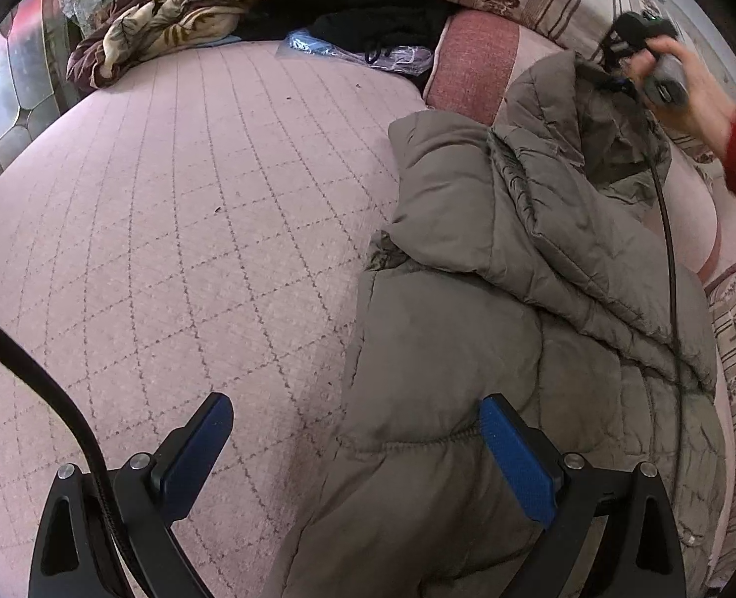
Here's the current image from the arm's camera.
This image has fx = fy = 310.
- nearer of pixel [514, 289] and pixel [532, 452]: pixel [532, 452]
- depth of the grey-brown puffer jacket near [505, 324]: 14 centimetres
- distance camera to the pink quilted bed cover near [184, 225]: 17 centimetres
